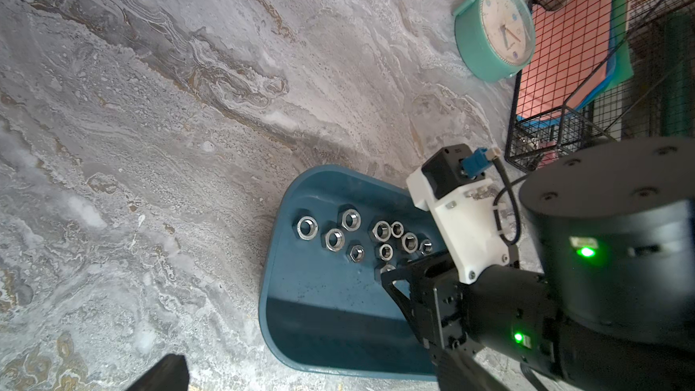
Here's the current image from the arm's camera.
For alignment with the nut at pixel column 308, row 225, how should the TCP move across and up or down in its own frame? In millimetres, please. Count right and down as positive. -5, 58
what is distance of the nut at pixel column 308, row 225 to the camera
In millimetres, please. 289
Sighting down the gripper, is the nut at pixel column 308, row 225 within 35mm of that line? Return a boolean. False
